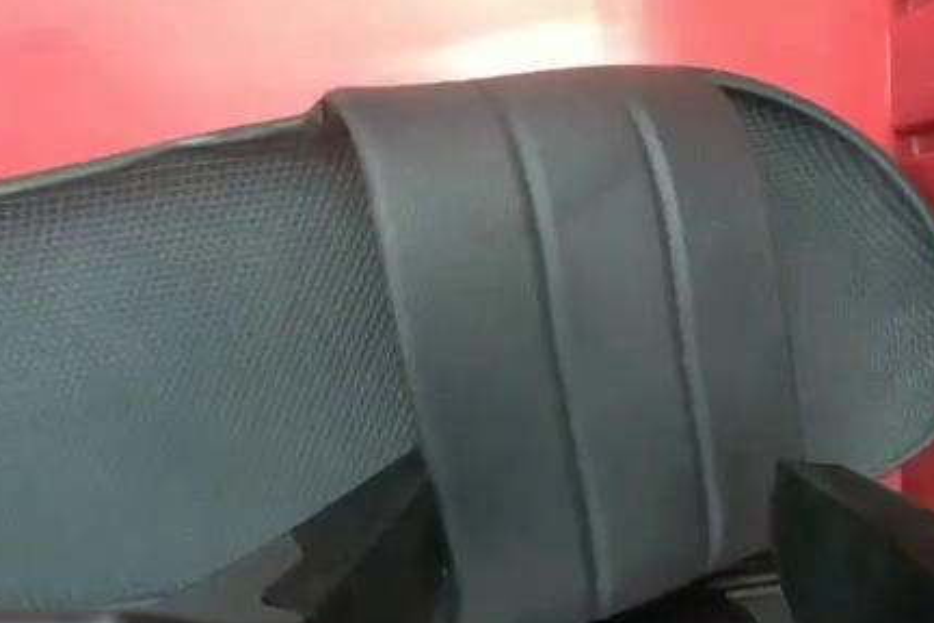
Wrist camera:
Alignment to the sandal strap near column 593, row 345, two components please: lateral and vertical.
About 3 mm left and 21 mm up.
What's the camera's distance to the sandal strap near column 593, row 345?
Roughly 98 mm.
